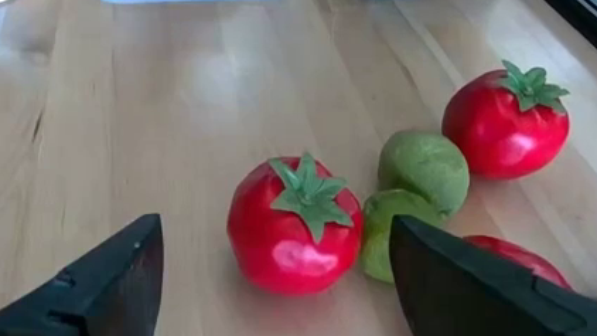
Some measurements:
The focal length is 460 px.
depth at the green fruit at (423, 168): 26.6 centimeters
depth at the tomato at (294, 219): 20.9 centimeters
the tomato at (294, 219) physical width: 6.4 centimeters
